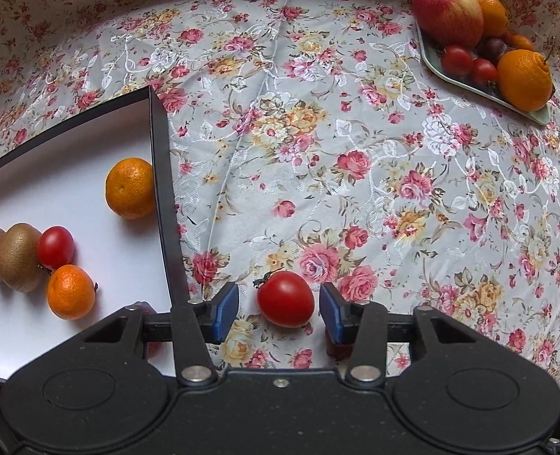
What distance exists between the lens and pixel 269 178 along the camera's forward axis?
200mm

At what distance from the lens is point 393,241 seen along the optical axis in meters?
0.190

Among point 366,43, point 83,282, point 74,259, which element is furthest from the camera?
point 366,43

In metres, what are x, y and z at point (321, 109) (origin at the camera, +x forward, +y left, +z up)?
(0.209, -0.032, 0.092)

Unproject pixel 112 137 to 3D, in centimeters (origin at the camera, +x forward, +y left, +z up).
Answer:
(20.3, 14.0, 7.4)

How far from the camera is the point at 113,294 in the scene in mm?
184

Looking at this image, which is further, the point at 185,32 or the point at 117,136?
the point at 185,32

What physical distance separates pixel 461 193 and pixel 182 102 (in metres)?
0.239

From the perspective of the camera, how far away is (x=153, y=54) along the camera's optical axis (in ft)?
0.739

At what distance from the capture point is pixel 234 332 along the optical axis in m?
0.177

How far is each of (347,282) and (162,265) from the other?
0.128m

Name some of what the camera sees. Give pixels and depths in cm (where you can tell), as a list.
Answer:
- small orange (71, 291): 15.7 cm
- apple (448, 14): 17.0 cm
- black-walled white box (162, 187): 17.1 cm
- mandarin (130, 187): 16.4 cm
- red tomato (285, 299): 16.2 cm
- green plate (526, 112)

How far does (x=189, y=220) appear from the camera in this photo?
7.67 inches

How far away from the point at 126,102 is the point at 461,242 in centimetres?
27.4

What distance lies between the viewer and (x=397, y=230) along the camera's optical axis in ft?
0.628

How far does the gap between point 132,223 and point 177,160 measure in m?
0.058

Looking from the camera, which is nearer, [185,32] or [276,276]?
[276,276]

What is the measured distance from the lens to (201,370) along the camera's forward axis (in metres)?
0.062
